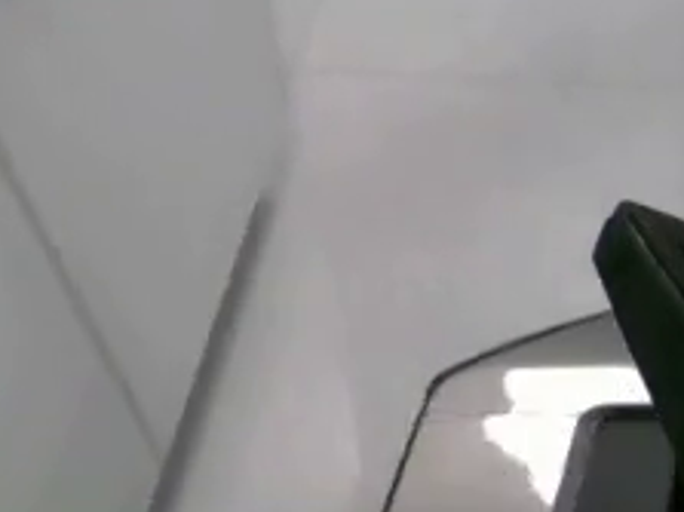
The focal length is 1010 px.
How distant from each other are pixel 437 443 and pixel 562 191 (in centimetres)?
47.0

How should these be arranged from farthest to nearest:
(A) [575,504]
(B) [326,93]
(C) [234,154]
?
(B) [326,93] > (C) [234,154] > (A) [575,504]

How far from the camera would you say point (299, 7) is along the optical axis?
46.16 inches

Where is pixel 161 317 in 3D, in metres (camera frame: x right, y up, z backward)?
(-0.136, -0.046, -0.739)

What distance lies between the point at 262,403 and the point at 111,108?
360 millimetres

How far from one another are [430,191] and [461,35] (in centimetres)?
21.7

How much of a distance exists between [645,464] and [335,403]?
1.111 feet

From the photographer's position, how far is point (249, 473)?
34.40 inches

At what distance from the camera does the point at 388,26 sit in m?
1.163

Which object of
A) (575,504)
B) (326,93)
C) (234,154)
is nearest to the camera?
(575,504)

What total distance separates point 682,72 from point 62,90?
2.552 ft

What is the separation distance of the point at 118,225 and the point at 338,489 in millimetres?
344

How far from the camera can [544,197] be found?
1.047m

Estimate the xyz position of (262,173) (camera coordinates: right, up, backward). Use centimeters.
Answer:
(-7.8, 7.6, -94.4)

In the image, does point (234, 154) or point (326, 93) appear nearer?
point (234, 154)

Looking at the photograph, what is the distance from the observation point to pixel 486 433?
0.646 meters

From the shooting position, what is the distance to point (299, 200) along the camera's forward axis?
1028 mm

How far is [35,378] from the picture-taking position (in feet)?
1.848

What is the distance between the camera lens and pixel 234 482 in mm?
869

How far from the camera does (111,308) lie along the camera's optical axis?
0.661 meters

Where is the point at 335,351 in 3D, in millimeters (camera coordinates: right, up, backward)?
(-10, -88, -941)

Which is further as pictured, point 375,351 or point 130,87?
point 375,351

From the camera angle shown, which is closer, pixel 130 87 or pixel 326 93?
pixel 130 87
